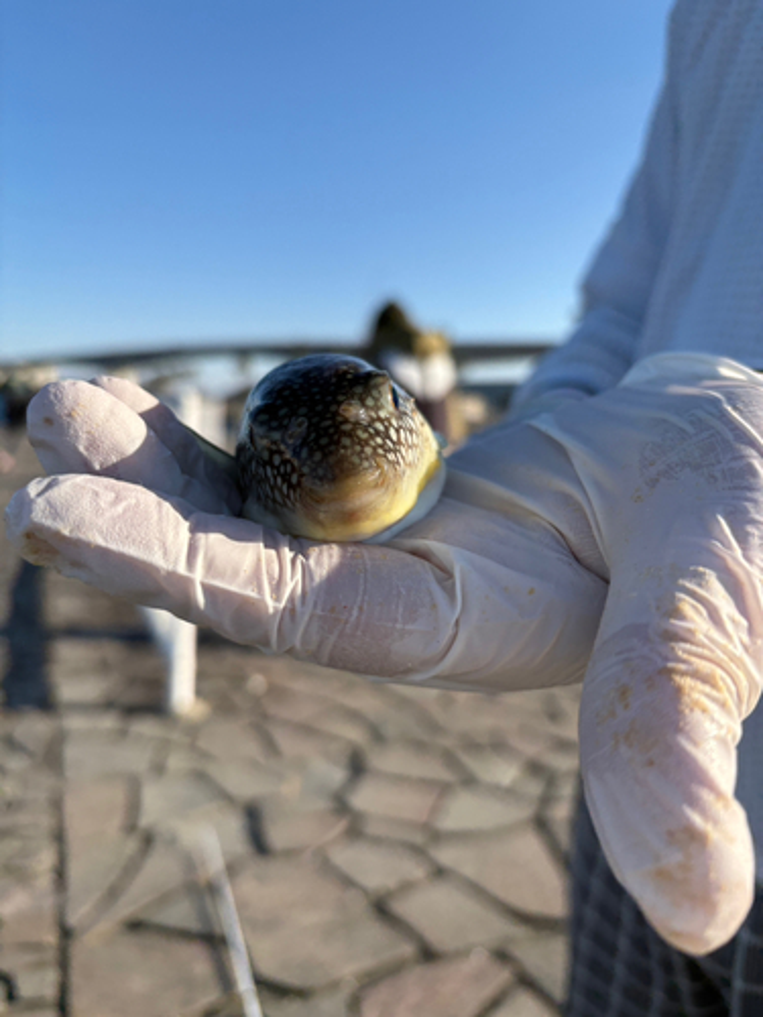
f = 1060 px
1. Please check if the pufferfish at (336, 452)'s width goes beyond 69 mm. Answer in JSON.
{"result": false}
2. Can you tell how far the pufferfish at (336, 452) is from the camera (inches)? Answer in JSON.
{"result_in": 8.2}
